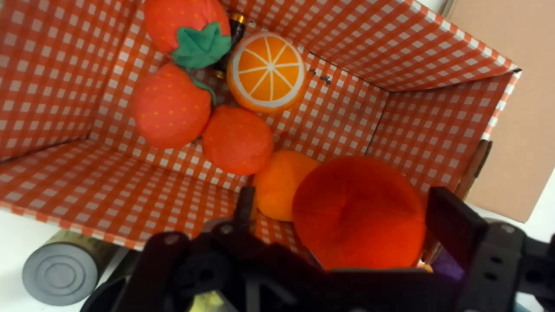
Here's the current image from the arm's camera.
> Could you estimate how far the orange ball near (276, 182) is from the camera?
Its depth is about 228 mm.
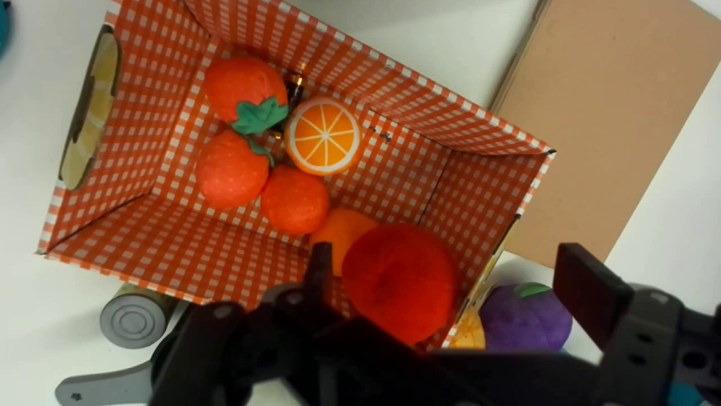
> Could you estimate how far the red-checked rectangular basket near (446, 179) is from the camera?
Its depth is about 341 mm.
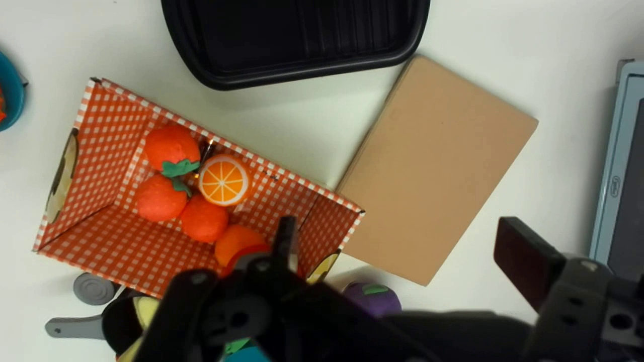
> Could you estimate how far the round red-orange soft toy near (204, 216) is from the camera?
Its depth is about 395 mm.
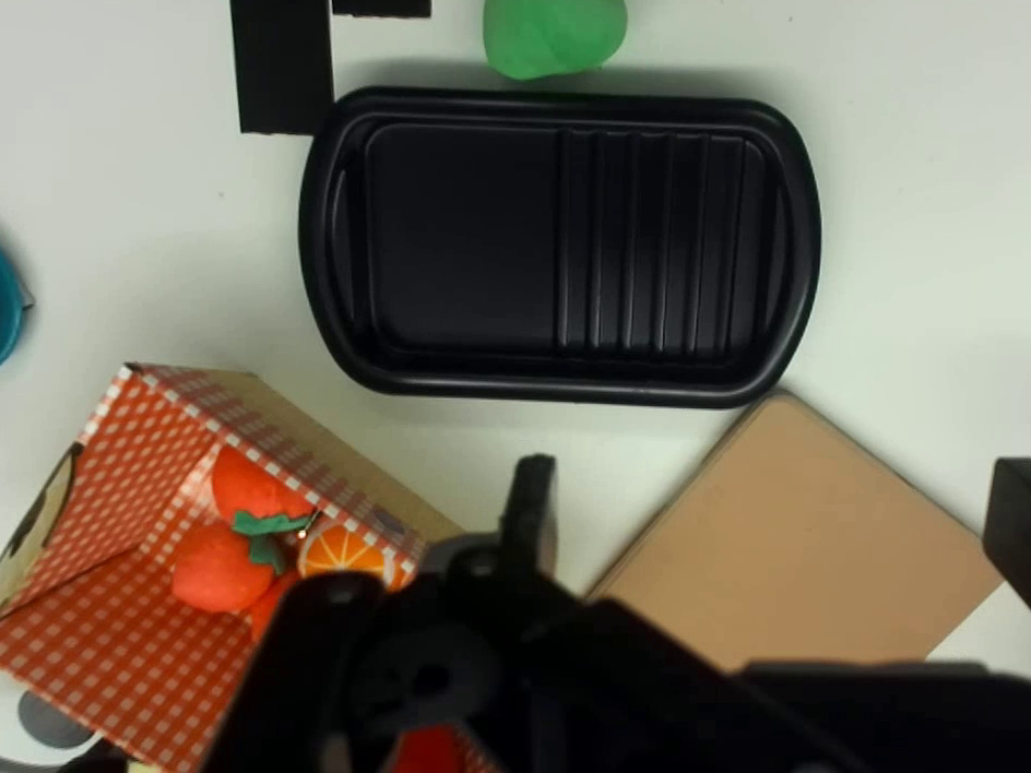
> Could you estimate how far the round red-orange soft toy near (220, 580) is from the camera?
Its depth is about 421 mm.
